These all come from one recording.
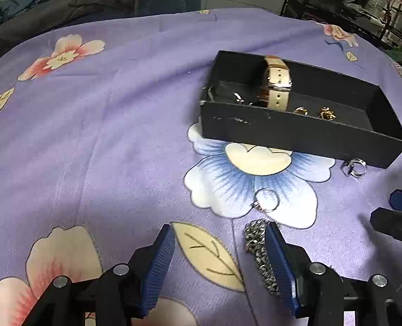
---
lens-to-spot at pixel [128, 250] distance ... 13.2 cm.
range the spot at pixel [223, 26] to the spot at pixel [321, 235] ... 35.6 cm.
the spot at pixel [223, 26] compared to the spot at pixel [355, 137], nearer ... The spot at pixel [355, 137].
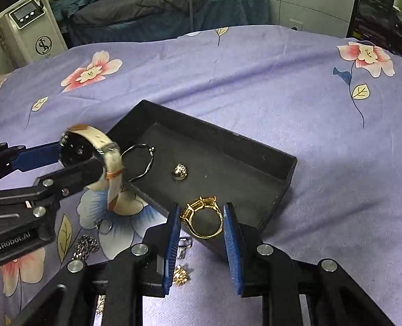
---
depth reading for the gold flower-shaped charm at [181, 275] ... 16.6 cm.
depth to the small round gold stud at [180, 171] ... 22.5 cm.
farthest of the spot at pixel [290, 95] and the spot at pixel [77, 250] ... The spot at pixel [290, 95].
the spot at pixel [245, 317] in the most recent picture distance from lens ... 13.5 cm.
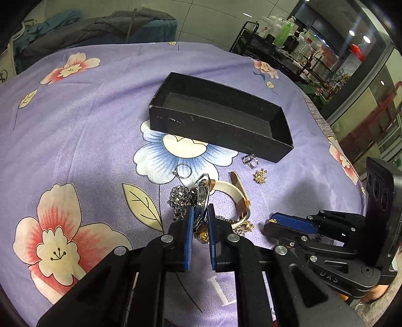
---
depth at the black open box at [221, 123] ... 17.3 cm.
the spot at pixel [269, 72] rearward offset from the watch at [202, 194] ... 26.7 cm.
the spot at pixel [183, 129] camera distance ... 19.0 cm.
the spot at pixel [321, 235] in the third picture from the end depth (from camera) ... 13.4 cm.
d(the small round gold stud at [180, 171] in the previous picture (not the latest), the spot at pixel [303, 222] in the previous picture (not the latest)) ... 13.3 cm.
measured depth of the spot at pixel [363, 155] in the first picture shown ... 16.3 cm.
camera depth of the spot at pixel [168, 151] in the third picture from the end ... 18.4 cm.
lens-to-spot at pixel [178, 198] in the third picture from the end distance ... 15.8 cm.
